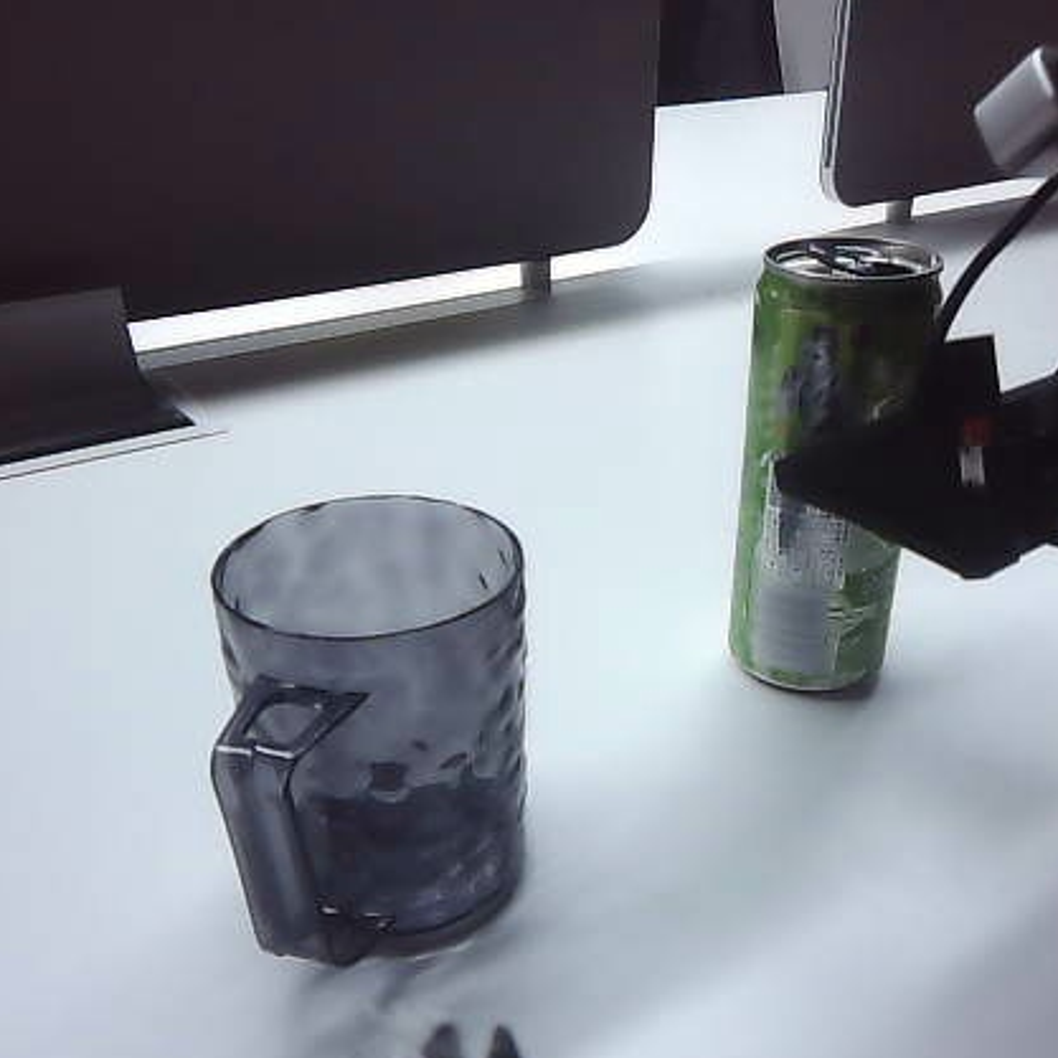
(1) Estimate the distance that separates the cup at pixel (369, 726) and the can at pixel (815, 605).
Solution: 7.0 in.
(2) Looking at this picture, how long is the cup?
Solution: 4.6 in.
